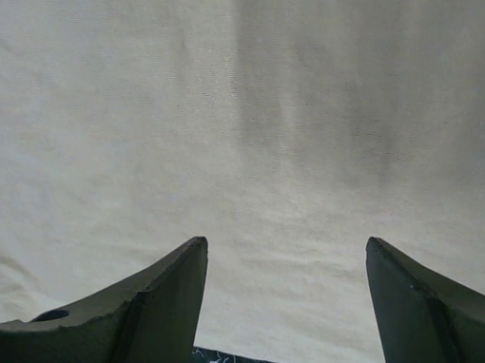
viewer distance to the tan cloth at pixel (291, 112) = 170mm
TCP lateral offset to the tan cloth = 3mm to the right
